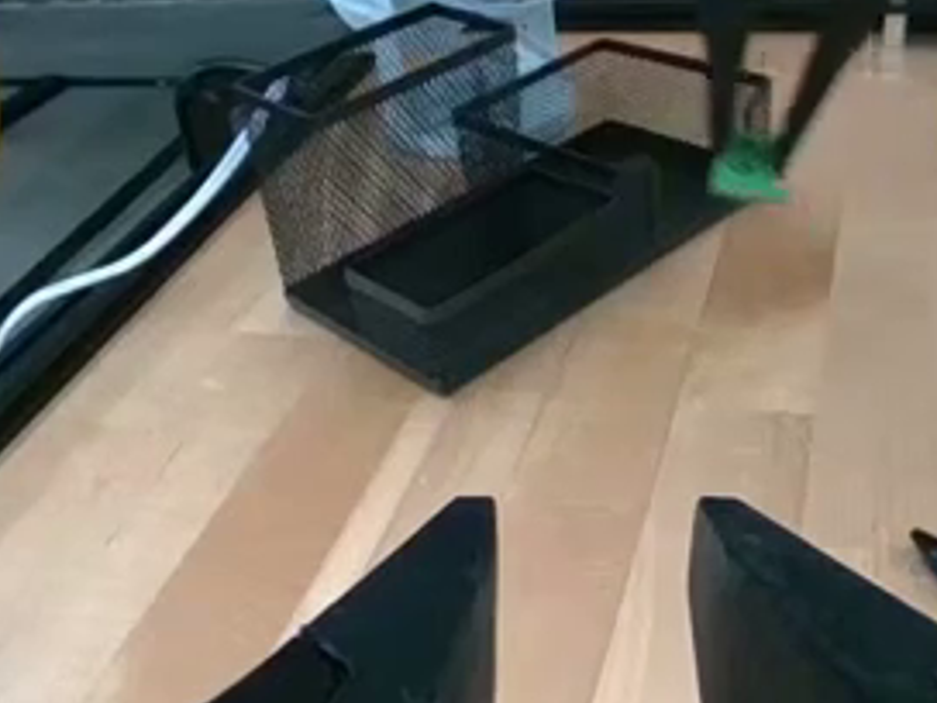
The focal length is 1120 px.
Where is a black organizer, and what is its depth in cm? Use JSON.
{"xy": [480, 187], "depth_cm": 49.9}
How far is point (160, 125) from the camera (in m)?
2.831
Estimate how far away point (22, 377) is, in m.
0.430
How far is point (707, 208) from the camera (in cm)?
49.2
